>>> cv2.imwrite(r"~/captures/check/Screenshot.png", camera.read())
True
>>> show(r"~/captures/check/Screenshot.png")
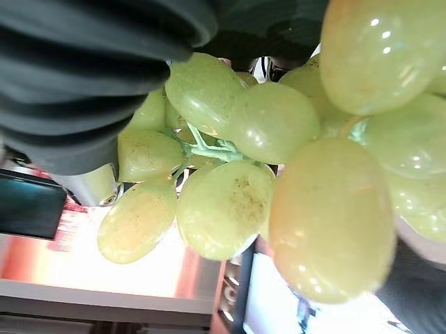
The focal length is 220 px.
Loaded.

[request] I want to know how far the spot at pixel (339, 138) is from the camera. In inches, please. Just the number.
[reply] 2.9
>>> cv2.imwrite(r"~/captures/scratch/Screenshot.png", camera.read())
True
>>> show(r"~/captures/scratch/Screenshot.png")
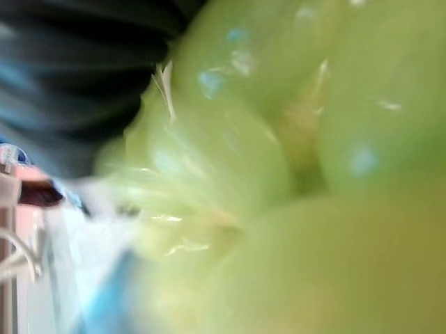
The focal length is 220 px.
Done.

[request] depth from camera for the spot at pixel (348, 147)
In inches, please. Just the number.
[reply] 2.0
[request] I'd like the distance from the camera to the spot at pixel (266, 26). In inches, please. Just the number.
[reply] 2.2
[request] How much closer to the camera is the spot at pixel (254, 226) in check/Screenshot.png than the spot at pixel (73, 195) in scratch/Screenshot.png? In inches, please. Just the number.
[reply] 1.3
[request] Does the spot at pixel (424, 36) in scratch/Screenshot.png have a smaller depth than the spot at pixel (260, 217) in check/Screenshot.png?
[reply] yes
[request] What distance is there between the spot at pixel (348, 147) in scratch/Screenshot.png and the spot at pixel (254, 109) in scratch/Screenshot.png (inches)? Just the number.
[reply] 1.0
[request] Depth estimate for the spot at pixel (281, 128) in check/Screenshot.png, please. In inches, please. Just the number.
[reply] 2.8
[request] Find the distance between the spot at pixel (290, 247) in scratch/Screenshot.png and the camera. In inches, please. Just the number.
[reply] 2.5
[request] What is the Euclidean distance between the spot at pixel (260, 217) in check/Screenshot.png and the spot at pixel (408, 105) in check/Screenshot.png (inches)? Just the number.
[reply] 2.2
